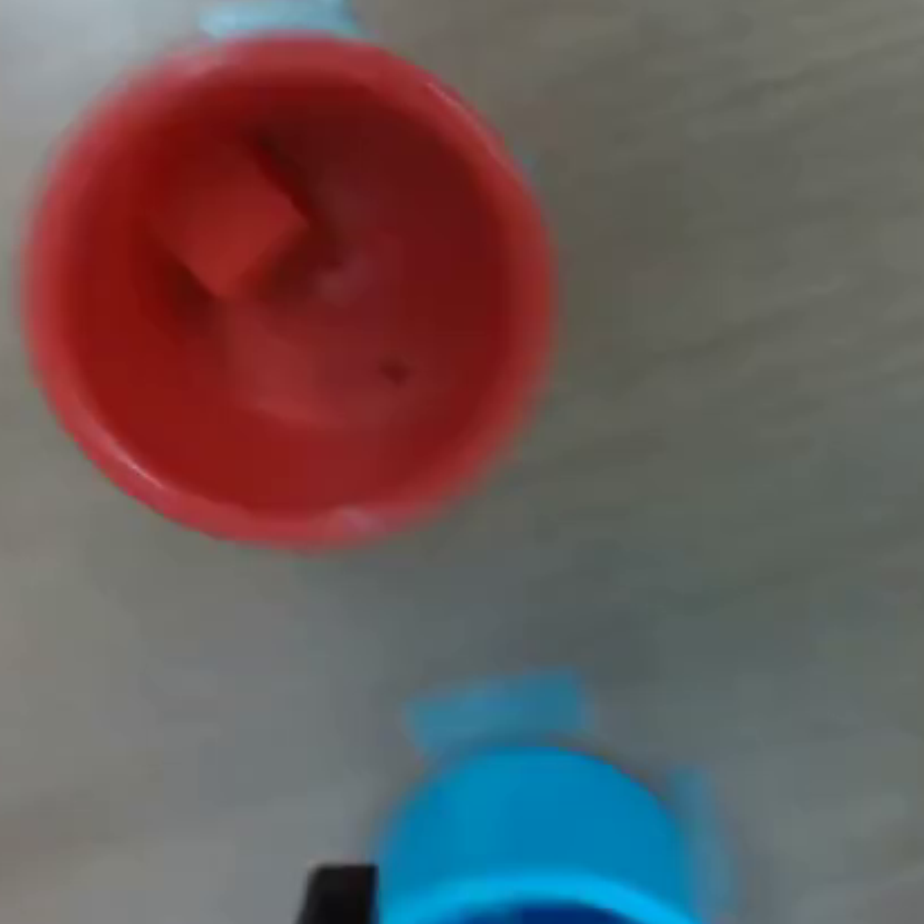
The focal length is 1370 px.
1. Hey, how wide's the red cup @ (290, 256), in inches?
3.7 inches
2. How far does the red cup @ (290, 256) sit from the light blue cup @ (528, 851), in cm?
14.1 centimeters
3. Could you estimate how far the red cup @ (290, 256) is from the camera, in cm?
31.1 centimeters
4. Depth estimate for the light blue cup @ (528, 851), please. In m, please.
0.293 meters
